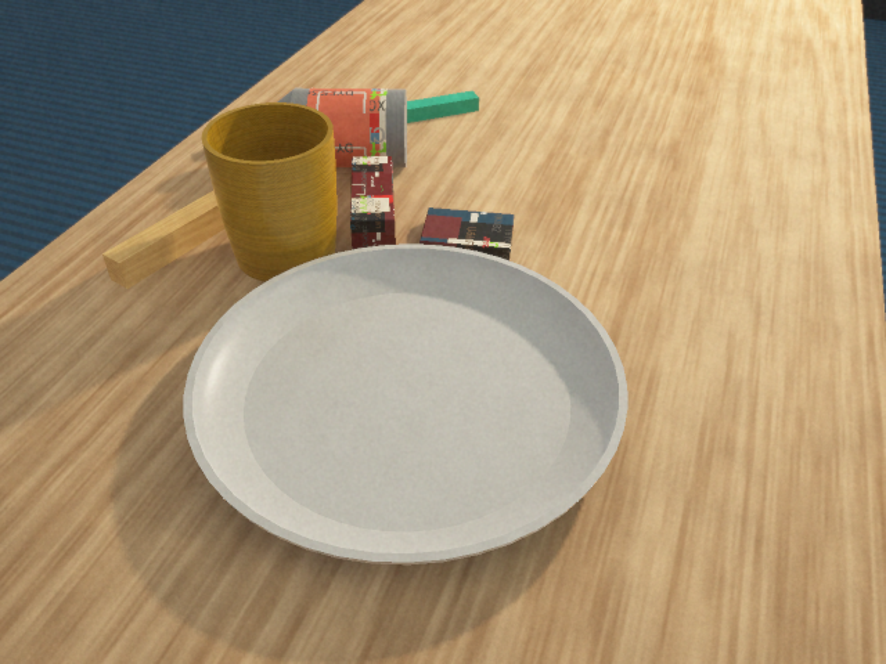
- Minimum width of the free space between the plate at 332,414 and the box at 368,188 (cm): 1.9cm
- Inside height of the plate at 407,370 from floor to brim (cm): 2.0cm
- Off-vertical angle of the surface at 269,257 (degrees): 6°
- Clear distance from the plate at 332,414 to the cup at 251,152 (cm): 0.9cm
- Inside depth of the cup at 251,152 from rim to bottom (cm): 9.5cm
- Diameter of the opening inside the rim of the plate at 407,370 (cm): 24.4cm
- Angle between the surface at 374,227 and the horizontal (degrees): 88°
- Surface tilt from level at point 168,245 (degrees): 89°
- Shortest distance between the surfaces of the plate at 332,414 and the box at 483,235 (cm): 2.1cm
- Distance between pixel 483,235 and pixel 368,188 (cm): 9.4cm
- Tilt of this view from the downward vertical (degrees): 48°
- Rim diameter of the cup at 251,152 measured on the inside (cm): 7.8cm
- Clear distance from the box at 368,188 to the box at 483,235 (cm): 1.7cm
